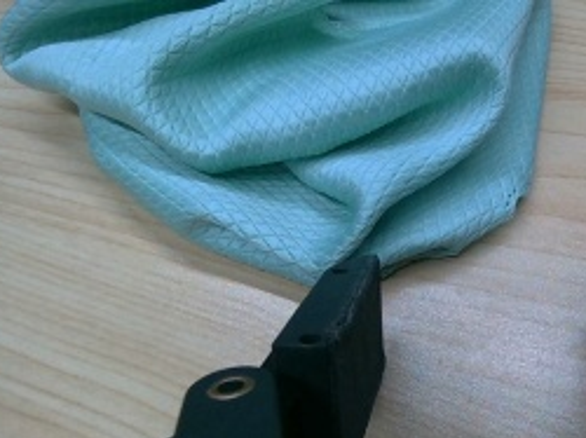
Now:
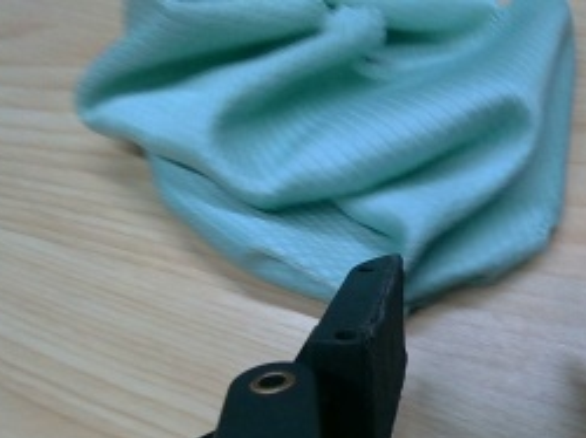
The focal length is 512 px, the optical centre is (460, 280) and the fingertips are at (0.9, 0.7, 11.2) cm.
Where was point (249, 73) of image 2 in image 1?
[190, 20]
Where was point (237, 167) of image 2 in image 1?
[178, 125]
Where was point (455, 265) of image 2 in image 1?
[415, 236]
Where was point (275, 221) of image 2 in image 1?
[220, 185]
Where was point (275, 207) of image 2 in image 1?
[220, 170]
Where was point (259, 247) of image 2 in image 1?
[201, 212]
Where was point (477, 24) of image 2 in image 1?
out of view
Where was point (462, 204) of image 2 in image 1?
[424, 170]
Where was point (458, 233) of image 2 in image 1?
[418, 200]
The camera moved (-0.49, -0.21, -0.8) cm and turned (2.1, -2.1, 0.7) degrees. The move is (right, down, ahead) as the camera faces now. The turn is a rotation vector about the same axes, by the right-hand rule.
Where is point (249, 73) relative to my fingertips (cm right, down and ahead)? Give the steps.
Match in image 1: (190, 20)
Lens distortion: small
With the camera's turn undone = (190, 20) rotated by (-2.1, 2.1, -0.7) degrees = (215, 51)
Disparity in x = 215 - 249 = -34 px
Pixels from centre = 215 - 460 = -245 px
Depth = (focal length * move right - pixels from centre * move ahead) / disparity = (512 * (-0.49) - (-245) * (-0.8)) / (-34) = (-250.88 - 196) / (-34) = -446.88 / (-34) = 13.1 cm
Right of the camera = (x - centre x) * depth / focal length = (249 - 460) * 13.1 / 512 = -5.4 cm
Down from the camera = (y - centre y) * depth / focal length = (73 - 280) * 13.1 / 512 = -5.3 cm
From the fingertips = (right, down, depth) - fingertips = (-5.4, -5.3, 13.1) - (0.9, 0.7, 11.2) = (-6.3, -6.0, 1.9) cm
If I closed now, would that point be between the fingertips? no
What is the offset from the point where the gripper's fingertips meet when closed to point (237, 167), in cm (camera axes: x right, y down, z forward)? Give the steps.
Match in image 1: (178, 125)
Lens distortion: small
With the camera's turn undone = (178, 125) rotated by (-2.1, 2.1, -0.7) degrees = (203, 151)
Disparity in x = 203 - 237 = -34 px
Pixels from centre = 203 - 460 = -257 px
Depth = (focal length * move right - pixels from centre * move ahead) / disparity = (512 * (-0.49) - (-257) * (-0.8)) / (-34) = (-250.88 - 205.6) / (-34) = -456.48 / (-34) = 13.4 cm
Right of the camera = (x - centre x) * depth / focal length = (237 - 460) * 13.4 / 512 = -5.8 cm
Down from the camera = (y - centre y) * depth / focal length = (167 - 280) * 13.4 / 512 = -3.0 cm
From the fingertips = (right, down, depth) - fingertips = (-5.8, -3.0, 13.4) - (0.9, 0.7, 11.2) = (-6.7, -3.7, 2.2) cm
If I closed now, would that point be between the fingertips? no
